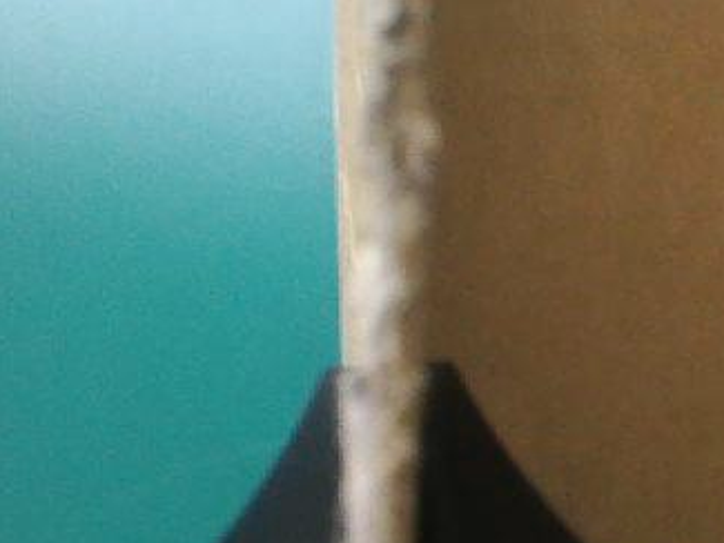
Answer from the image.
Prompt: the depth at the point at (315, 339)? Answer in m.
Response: About 0.379 metres.

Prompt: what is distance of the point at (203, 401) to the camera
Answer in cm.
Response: Depth: 41.0 centimetres.

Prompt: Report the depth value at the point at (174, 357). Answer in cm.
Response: Looks like 41.4 centimetres.

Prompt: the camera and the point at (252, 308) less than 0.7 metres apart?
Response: yep

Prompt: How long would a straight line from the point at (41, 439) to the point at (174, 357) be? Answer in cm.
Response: About 8.3 centimetres.

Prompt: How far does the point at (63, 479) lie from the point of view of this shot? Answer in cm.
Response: 45.5 centimetres from the camera.

